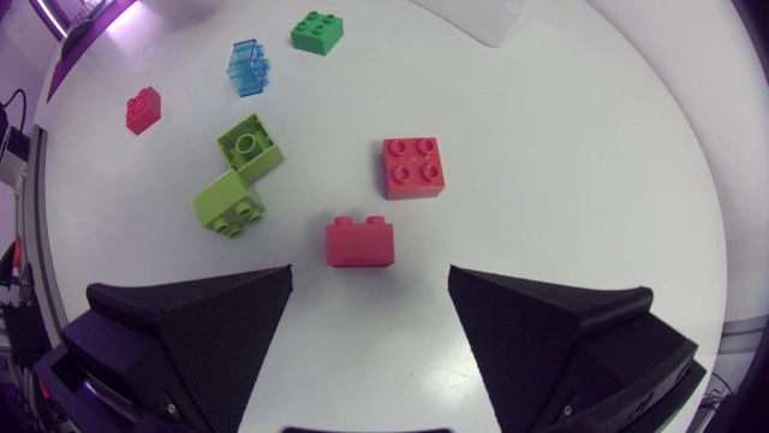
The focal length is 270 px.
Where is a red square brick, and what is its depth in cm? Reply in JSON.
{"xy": [413, 167], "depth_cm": 15.1}
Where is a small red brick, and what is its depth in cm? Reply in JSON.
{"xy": [359, 241], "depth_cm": 12.7}
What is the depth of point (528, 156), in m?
0.18
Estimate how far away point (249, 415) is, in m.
0.12
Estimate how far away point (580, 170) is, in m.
0.18
